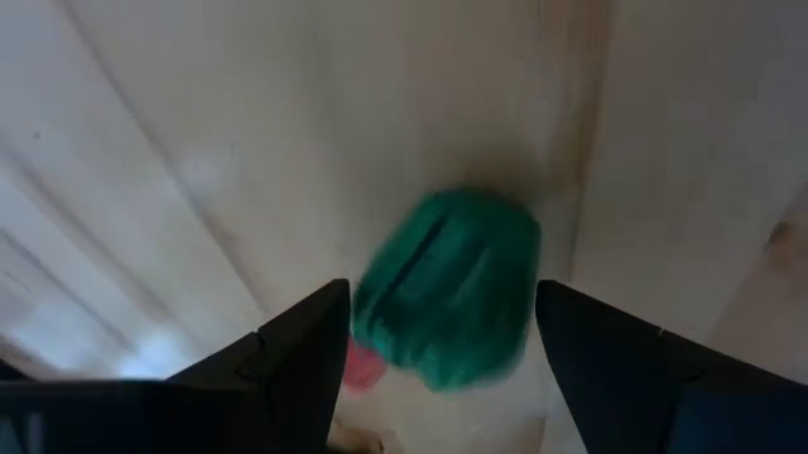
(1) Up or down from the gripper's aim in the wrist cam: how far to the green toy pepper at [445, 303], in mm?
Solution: down by 1
